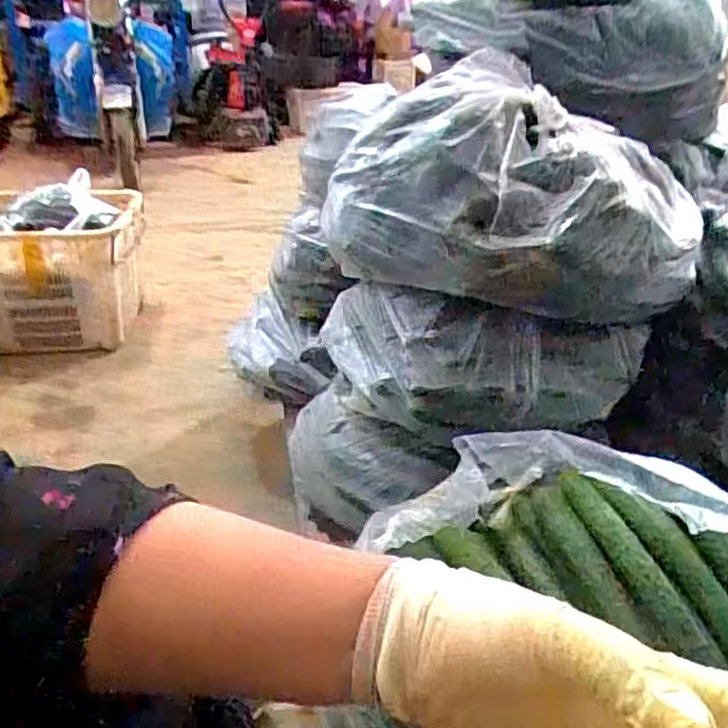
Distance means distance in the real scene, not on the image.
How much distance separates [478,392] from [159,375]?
1.183 meters

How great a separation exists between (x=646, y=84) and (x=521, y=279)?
45.7 centimetres

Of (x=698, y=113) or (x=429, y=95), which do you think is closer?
(x=429, y=95)

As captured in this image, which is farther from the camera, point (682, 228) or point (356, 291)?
point (356, 291)

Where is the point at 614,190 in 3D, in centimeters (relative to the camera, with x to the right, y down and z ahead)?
(30.8, -21.4, 83.0)

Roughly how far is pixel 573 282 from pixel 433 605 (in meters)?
0.673

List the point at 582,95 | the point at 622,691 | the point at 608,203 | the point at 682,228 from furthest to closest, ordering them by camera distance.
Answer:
1. the point at 582,95
2. the point at 682,228
3. the point at 608,203
4. the point at 622,691

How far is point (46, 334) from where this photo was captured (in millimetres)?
1804

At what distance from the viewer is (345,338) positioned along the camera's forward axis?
1014 mm

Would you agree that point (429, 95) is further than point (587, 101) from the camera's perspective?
No

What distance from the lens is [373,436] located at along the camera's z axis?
0.963m

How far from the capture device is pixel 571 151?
85.4cm

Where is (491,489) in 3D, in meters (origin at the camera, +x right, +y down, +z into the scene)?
(0.150, 0.147, 0.790)

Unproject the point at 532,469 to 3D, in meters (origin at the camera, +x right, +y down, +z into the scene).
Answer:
(0.190, 0.120, 0.765)

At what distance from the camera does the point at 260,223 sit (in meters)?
2.892

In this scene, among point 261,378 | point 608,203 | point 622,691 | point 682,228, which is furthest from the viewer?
point 261,378

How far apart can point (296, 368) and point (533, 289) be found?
55.4 cm

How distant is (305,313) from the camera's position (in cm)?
130.4

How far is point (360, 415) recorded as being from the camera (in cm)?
98.8

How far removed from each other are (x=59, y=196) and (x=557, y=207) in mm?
1461

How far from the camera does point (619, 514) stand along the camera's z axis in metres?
0.741

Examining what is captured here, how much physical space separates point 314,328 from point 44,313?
0.903 meters

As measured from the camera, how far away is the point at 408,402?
90.6 cm
